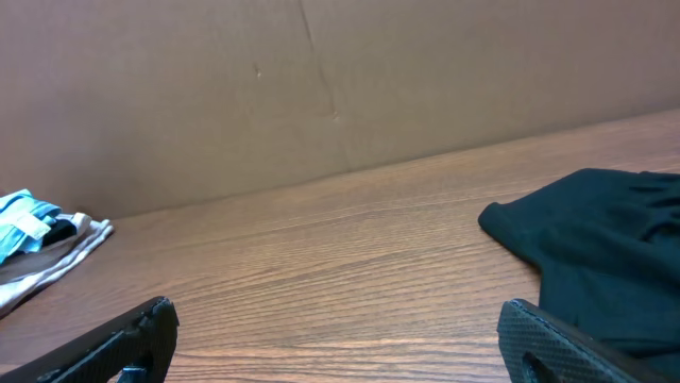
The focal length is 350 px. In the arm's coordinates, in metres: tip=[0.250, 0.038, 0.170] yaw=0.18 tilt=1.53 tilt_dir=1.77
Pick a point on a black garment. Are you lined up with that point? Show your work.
Black garment: pixel (595, 255)
Going straight down, the gripper lands: below the picture
Error right in the picture: about 0.185 m
Error up in the picture: about 0.173 m
Picture right, in the arm's axes = (cos(yaw), sin(yaw)) = (cos(0.18), sin(0.18)) = (0.984, 0.179)
Picture up, in the arm's axes = (-sin(yaw), cos(yaw)) = (-0.179, 0.984)
Move = error right * picture right + error up * picture up = 0.185 * (0.984, 0.179) + 0.173 * (-0.179, 0.984) = (0.151, 0.203) m
Target = tip + move = (0.250, 0.038) + (0.151, 0.203) = (0.401, 0.241) m
Length of the move = sqrt(0.151^2 + 0.203^2) = 0.253 m
Lined up (within 0.02 m)? 0.253 >= 0.02, so no
